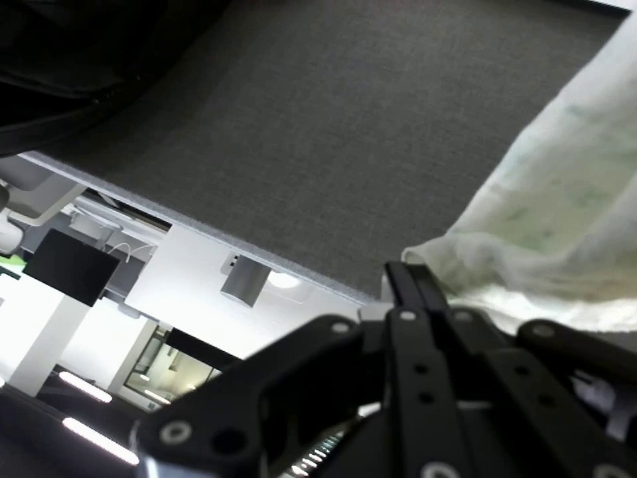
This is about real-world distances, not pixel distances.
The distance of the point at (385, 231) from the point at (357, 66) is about 20.4 centimeters.
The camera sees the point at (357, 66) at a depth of 55.9 centimeters.
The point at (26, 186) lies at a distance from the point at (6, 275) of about 379.5 centimeters.
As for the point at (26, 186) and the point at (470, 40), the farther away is the point at (26, 186).
